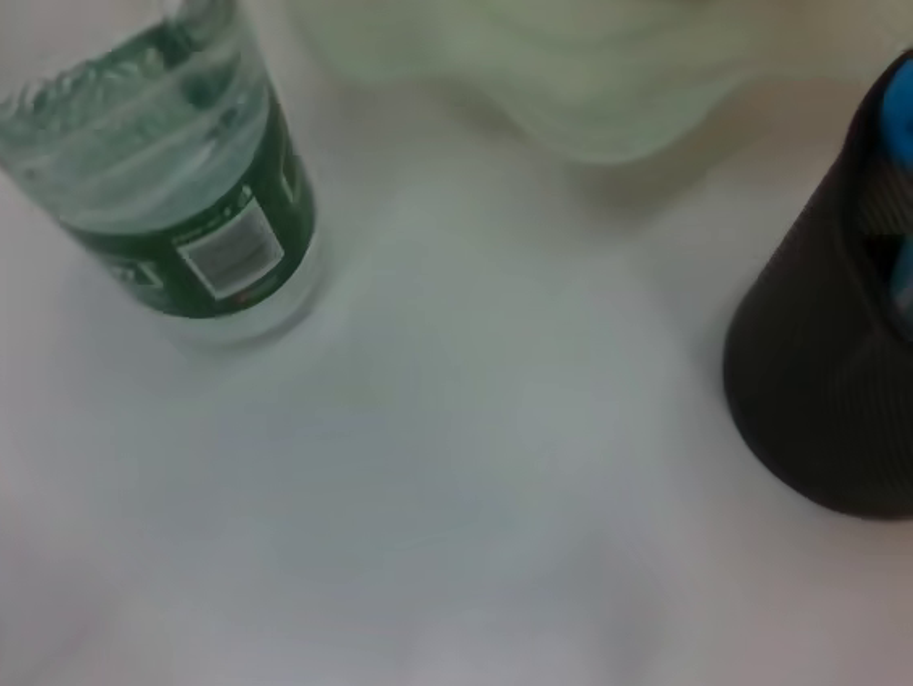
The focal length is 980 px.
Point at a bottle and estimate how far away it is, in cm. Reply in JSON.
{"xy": [131, 114], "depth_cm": 18.5}
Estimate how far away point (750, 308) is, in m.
0.25
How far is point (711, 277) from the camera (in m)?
0.28
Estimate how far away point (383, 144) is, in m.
0.30
